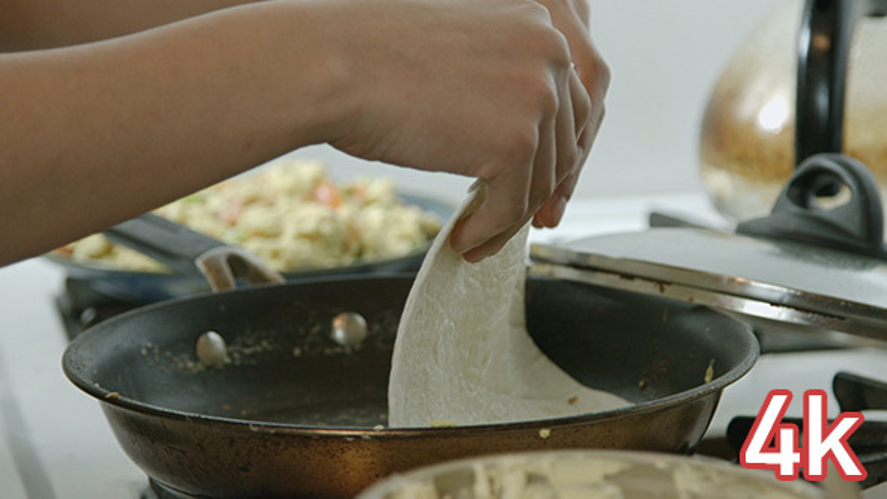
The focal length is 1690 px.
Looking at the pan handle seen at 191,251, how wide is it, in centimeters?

2.1 centimeters

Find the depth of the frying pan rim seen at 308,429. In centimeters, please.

55.5 centimeters

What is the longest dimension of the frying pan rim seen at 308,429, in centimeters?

23.4 centimeters

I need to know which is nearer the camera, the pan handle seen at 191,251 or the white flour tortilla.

the white flour tortilla

